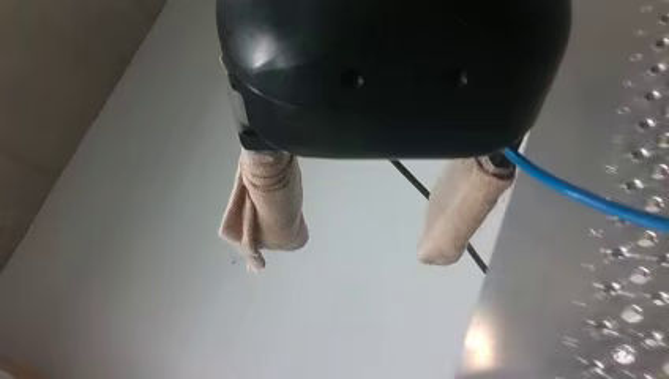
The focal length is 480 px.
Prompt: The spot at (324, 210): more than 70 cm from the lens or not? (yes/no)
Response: Yes

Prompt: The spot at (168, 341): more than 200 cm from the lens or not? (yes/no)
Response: No

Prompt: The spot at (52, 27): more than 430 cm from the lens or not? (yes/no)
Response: No

